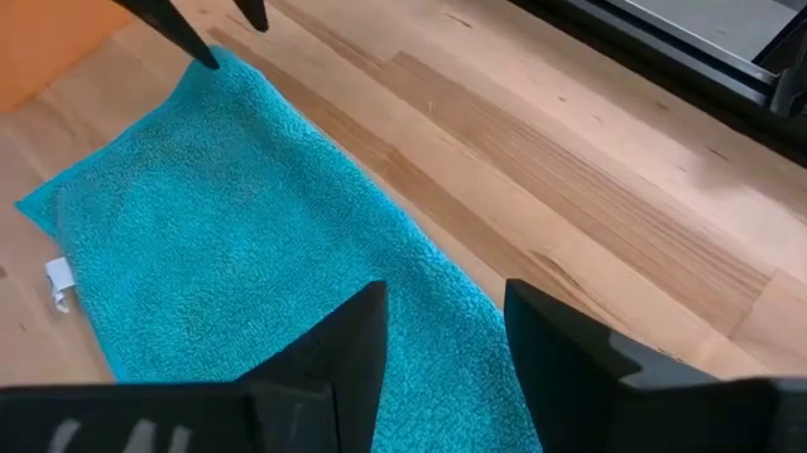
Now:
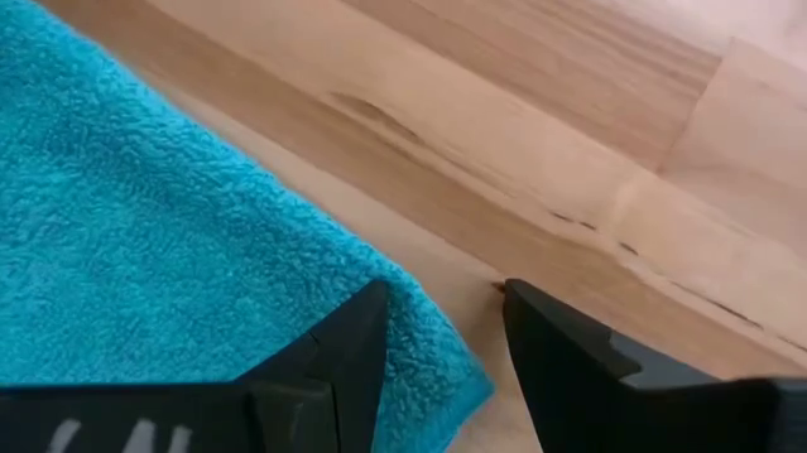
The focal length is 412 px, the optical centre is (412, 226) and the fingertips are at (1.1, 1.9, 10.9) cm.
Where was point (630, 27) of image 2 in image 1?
[712, 249]
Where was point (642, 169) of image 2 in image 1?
[718, 334]
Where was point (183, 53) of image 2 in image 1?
[451, 213]
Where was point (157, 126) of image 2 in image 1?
[434, 259]
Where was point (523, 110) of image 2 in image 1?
[644, 283]
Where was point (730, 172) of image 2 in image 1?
[776, 347]
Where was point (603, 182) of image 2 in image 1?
[692, 336]
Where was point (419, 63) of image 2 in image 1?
[583, 244]
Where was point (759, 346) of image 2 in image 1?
out of view
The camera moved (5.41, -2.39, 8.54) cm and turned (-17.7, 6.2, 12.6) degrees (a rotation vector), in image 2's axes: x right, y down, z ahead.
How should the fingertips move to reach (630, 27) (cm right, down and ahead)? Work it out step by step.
Same point in image 1: (712, 249)
Lens distortion: small
Corrected for the turn = (712, 249) rotated by (17.7, -6.2, -12.6) degrees = (646, 62)
Shift in y = 62 - 27 = 35 px
Pixels from centre = 62 - 226 = -164 px
Depth = (focal length · move down - pixels from centre · move ahead) / shift = (412 · (-2.39) - (-164) · 8.54) / 35 = (-984.68 - (-1400.56)) / 35 = 415.88 / 35 = 11.9 cm
Right of the camera = (x - centre x) · depth / focal length = (630 - 412) · 11.9 / 412 = 6.3 cm
Down from the camera = (y - centre y) · depth / focal length = (27 - 226) · 11.9 / 412 = -5.7 cm
Offset = (right, down, depth) - fingertips = (6.3, -5.7, 11.9) - (1.1, 1.9, 10.9) = (5.2, -7.6, 1.0) cm
Would closing now pinch that exact spot? no
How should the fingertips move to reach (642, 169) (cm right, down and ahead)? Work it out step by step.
Same point in image 1: (718, 334)
Lens distortion: small
Corrected for the turn = (718, 334) rotated by (17.7, -6.2, -12.6) degrees = (653, 143)
Shift in y = 143 - 169 = -26 px
Pixels from centre = 143 - 226 = -83 px
Depth = (focal length · move down - pixels from centre · move ahead) / shift = (412 · (-2.39) - (-83) · 8.54) / (-26) = (-984.68 - (-708.82)) / (-26) = -275.86 / (-26) = 10.6 cm
Right of the camera = (x - centre x) · depth / focal length = (642 - 412) · 10.6 / 412 = 5.9 cm
Down from the camera = (y - centre y) · depth / focal length = (169 - 226) · 10.6 / 412 = -1.5 cm
Offset = (right, down, depth) - fingertips = (5.9, -1.5, 10.6) - (1.1, 1.9, 10.9) = (4.8, -3.4, -0.3) cm
Would closing now pinch that exact spot? no
